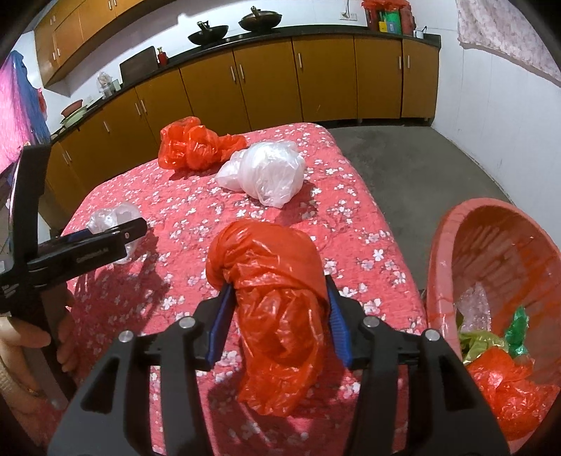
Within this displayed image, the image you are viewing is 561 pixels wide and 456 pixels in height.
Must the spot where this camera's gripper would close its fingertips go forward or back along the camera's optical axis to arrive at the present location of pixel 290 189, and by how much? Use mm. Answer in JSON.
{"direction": "forward", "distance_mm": 38}

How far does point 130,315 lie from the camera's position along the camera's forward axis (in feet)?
0.46

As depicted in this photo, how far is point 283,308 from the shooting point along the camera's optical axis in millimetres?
81

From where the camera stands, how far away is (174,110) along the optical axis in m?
1.24

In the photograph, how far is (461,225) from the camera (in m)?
0.14

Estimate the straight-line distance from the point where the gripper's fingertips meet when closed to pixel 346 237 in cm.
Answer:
6.7

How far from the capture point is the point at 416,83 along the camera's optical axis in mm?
1102

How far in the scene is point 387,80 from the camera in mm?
1129

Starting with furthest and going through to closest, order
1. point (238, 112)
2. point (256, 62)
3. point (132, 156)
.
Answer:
point (132, 156), point (238, 112), point (256, 62)

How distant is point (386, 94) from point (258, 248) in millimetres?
1700

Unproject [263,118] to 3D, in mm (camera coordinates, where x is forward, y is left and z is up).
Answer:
(1377, 110, 777)

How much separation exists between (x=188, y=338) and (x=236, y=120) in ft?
5.11

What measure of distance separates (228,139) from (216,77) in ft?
4.14

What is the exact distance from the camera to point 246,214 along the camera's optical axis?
201mm

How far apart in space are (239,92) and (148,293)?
1.45 metres

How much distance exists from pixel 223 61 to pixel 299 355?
4.988 feet

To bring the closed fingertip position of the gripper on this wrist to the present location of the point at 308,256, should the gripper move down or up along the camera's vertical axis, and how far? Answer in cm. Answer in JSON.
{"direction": "up", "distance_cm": 2.3}

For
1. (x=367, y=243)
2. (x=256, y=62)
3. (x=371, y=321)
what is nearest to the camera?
(x=371, y=321)

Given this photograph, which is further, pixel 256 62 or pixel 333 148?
pixel 256 62

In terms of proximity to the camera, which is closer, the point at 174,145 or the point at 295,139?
the point at 174,145

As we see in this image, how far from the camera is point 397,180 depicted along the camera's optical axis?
969 millimetres

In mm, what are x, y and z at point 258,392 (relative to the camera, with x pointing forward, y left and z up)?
(74, 9, -72)

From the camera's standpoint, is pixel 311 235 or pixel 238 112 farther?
pixel 238 112

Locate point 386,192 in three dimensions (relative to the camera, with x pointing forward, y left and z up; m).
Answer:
(0.921, -0.509, 0.170)

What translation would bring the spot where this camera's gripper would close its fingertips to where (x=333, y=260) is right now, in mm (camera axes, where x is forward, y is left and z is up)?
(22, -38, 14)

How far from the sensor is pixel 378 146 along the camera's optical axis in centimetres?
120.6

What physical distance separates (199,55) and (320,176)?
1.42 metres
